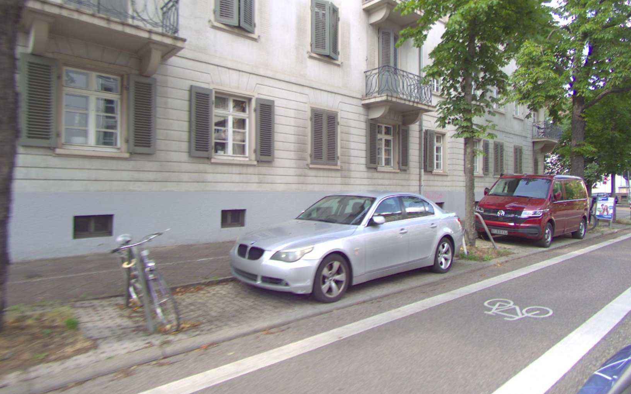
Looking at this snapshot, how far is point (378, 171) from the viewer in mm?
13959

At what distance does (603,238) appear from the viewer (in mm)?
13271

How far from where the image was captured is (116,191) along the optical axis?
8054 mm

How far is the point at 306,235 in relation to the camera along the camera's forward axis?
528cm

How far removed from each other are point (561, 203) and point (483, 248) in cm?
321

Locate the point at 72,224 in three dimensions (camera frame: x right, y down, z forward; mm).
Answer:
(-4897, 524, 7566)

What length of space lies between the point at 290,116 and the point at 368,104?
138 inches

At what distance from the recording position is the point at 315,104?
39.1 feet

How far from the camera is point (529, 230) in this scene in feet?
34.1

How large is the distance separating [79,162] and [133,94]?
1806 millimetres

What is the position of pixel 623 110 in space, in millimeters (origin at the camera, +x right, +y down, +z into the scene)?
(14495, -3922, 18719)

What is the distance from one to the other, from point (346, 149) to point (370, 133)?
1.29 metres

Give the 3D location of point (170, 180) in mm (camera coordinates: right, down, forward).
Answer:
(-3394, -374, 8856)

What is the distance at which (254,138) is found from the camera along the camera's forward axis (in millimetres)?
10390

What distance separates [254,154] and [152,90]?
3.05 metres

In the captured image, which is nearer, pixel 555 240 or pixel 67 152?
pixel 67 152

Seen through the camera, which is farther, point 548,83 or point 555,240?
point 548,83

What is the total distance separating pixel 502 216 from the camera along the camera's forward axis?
12028mm

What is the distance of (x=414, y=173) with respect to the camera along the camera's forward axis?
1555cm

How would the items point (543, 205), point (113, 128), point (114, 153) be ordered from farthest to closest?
point (543, 205)
point (113, 128)
point (114, 153)

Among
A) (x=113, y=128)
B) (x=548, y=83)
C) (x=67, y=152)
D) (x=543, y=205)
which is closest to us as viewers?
(x=67, y=152)

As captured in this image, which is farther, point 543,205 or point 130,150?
point 543,205

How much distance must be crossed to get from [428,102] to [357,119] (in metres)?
4.62
